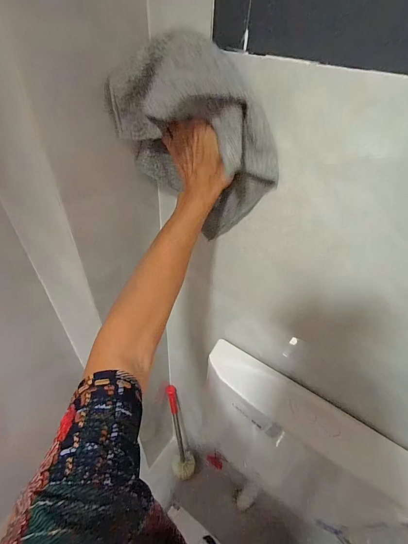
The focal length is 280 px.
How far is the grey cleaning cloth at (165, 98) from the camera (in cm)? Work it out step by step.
Edges: (134, 55), (261, 200)
Physical span ≈ 21.1 cm
Span in the image = √((261 − 134)² + (200 − 55)²) = 193 px
Distance = focal length × physical span ÷ span in the image = 280 × 21.1 ÷ 193 = 30.6 cm
